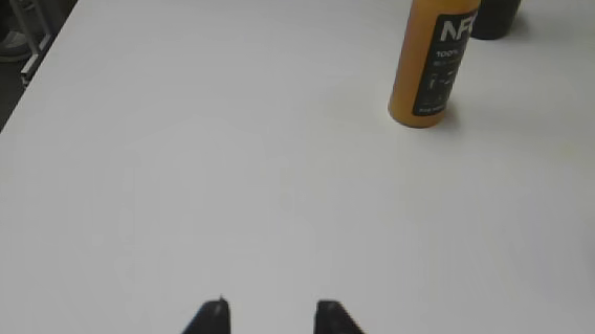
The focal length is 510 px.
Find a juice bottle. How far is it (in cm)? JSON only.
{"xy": [437, 49], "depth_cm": 44.1}
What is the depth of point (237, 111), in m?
0.53
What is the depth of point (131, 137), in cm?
51.4
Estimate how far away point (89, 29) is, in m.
0.66
